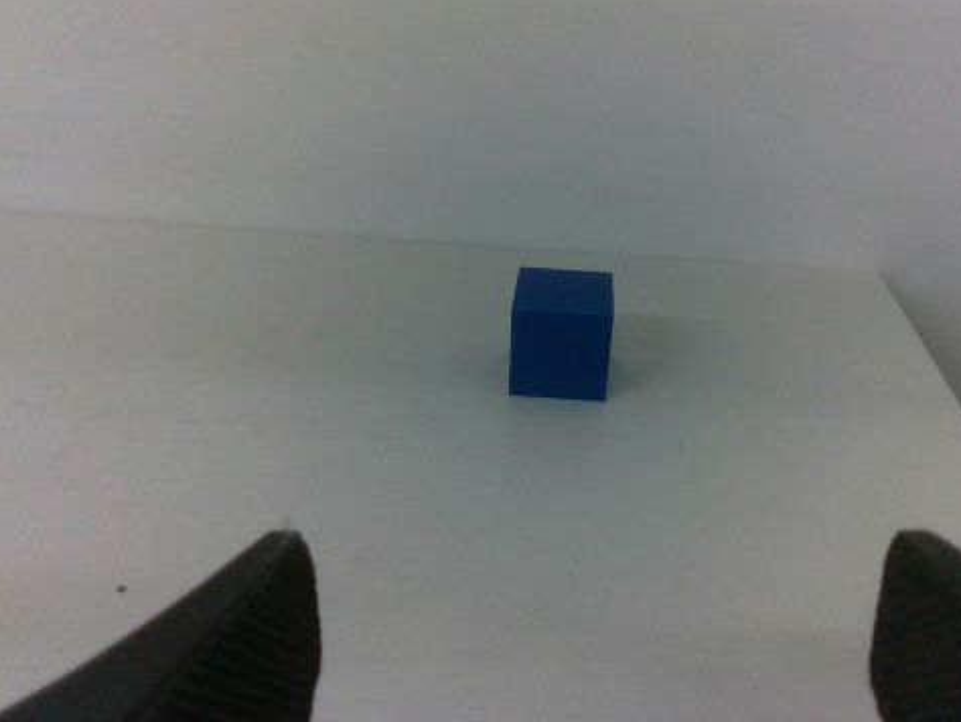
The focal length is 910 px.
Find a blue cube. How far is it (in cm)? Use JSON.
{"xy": [560, 345], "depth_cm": 46.0}
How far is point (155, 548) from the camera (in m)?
0.362
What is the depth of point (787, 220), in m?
0.636
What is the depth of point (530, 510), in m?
0.396
